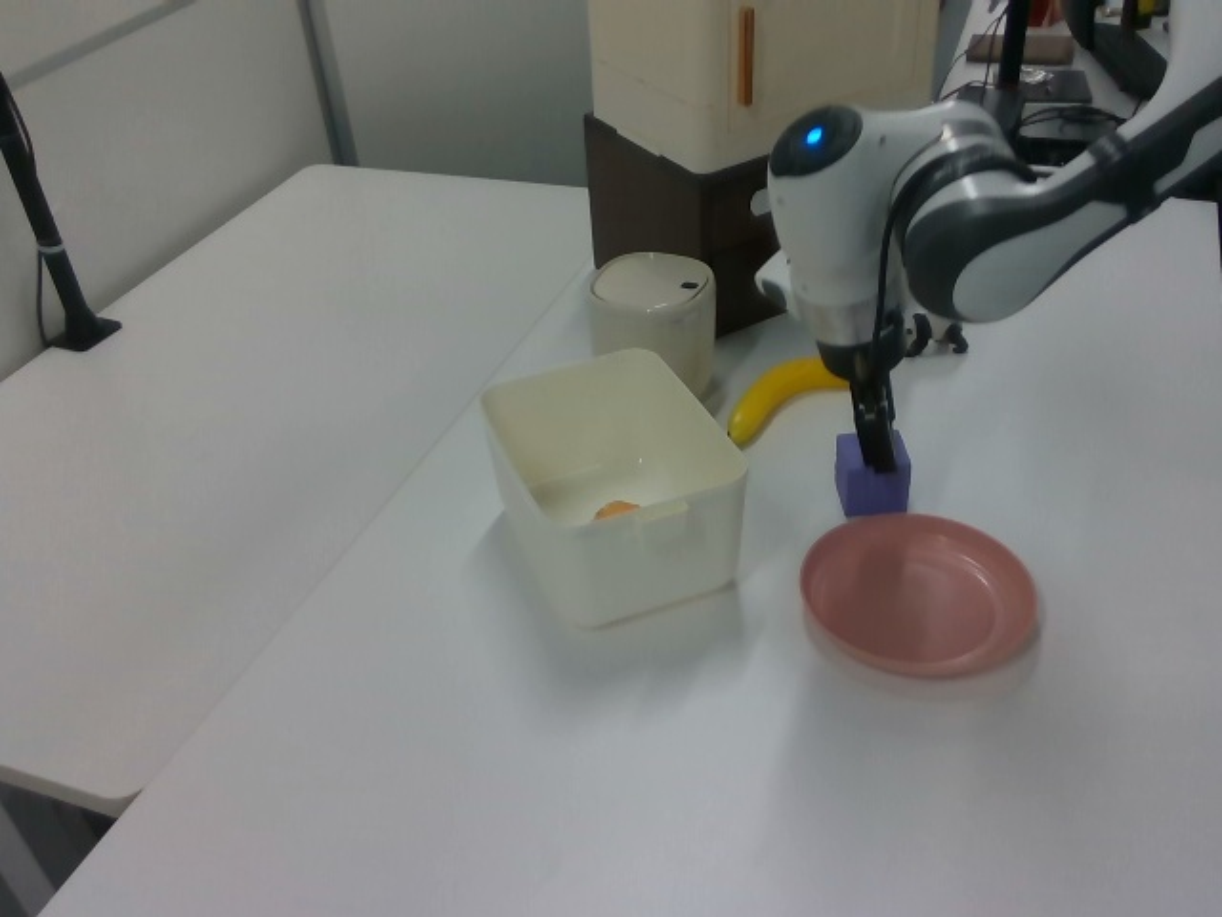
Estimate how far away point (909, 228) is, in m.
0.819
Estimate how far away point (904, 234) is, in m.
0.828
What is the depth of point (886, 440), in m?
0.986
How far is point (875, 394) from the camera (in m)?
0.988
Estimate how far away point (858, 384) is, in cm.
98.4
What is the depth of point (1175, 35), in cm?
76.4
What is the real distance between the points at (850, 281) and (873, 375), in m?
0.115
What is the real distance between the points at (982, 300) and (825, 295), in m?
0.140
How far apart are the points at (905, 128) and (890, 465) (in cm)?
32.2
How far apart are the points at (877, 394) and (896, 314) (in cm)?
9.2
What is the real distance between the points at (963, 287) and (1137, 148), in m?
0.135
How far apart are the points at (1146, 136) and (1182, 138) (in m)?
0.022
